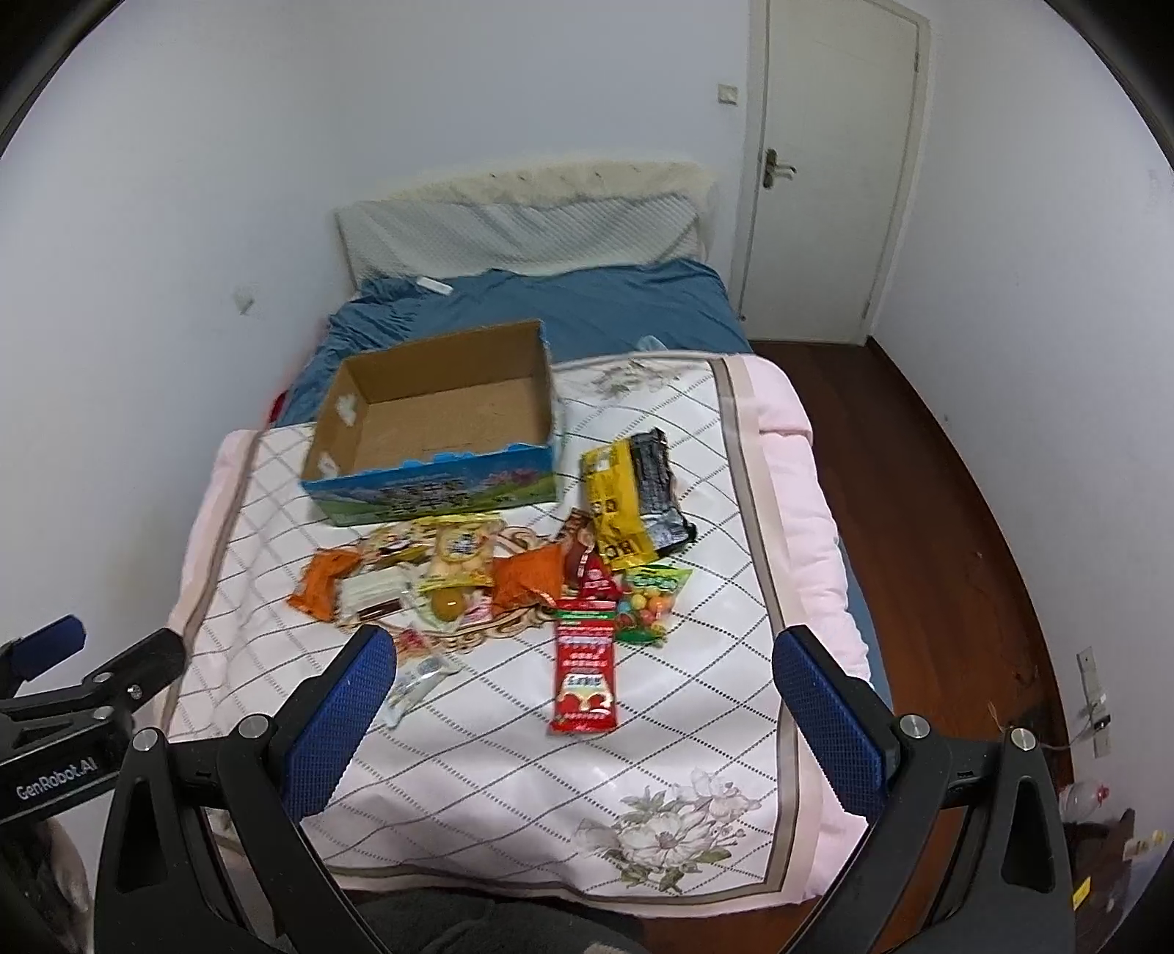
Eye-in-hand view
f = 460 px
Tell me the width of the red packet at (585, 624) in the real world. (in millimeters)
59 millimeters
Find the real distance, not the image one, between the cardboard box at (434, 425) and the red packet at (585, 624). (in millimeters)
413 millimeters
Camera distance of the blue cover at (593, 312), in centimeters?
141 centimeters
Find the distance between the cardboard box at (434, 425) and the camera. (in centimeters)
69 centimeters
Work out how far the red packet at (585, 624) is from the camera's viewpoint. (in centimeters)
46 centimeters
